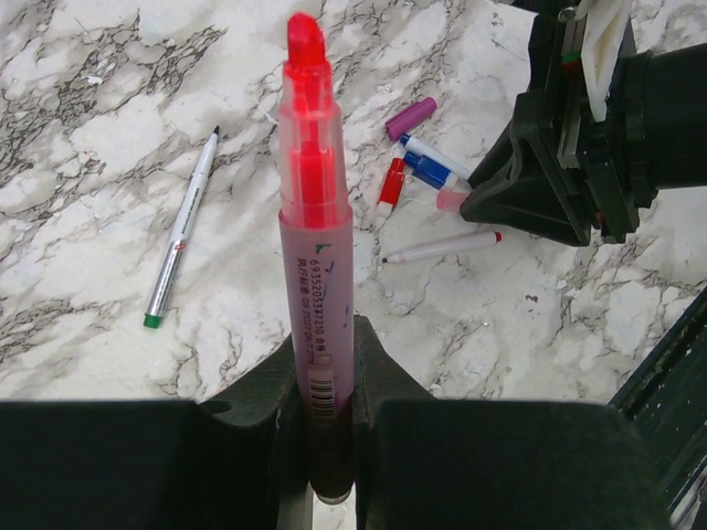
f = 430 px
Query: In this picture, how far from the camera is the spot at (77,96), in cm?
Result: It's roughly 27.6 centimetres from the lens.
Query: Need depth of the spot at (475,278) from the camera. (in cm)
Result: Roughly 30.3 centimetres from the viewpoint.
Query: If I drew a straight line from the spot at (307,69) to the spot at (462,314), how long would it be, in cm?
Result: Estimated: 26.1 centimetres.
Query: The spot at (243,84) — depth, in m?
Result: About 0.294 metres from the camera.
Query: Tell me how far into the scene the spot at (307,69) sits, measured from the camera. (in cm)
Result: Maybe 5.5 centimetres.
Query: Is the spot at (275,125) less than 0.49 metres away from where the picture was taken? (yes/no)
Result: yes
